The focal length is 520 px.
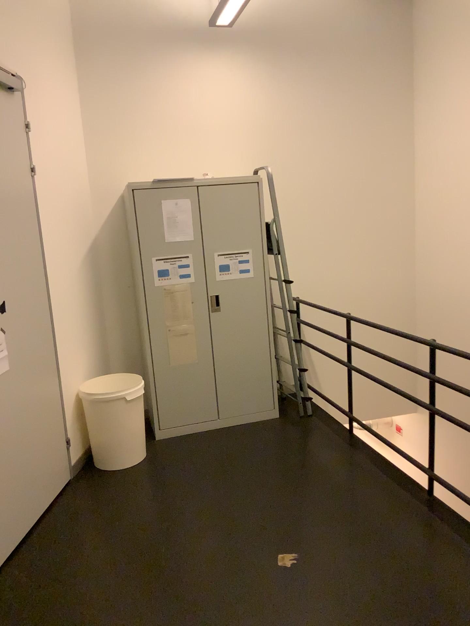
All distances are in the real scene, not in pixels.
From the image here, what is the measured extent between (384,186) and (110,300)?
8.66ft

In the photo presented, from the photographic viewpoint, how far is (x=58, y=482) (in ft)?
10.5

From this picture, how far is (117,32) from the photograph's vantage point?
156 inches

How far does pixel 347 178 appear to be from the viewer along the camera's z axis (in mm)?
4625

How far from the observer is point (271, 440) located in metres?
3.78

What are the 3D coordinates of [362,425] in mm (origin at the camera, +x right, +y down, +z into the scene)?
(883, 822, 3578)

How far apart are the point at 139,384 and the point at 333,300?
2.04 metres

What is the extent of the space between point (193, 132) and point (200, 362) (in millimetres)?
1861

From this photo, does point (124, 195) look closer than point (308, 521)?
No

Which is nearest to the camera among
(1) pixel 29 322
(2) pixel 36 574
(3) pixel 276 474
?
(2) pixel 36 574

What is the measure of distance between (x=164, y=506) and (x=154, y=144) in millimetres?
2723

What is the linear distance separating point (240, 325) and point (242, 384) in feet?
1.54

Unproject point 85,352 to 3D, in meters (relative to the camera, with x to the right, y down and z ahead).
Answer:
(-1.09, 0.34, 3.83)

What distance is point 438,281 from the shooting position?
4.58 meters

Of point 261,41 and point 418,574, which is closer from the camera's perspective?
point 418,574

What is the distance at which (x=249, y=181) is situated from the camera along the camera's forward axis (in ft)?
12.7

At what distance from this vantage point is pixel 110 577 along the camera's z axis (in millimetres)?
2404

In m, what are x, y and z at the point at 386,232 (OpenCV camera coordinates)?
(1.41, -0.68, 4.79)

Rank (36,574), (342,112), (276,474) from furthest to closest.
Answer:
(342,112) > (276,474) > (36,574)

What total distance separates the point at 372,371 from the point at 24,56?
9.54 feet

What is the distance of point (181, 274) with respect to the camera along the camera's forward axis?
12.5ft

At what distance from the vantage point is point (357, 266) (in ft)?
15.7

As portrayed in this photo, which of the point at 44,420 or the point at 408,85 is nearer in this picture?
the point at 44,420
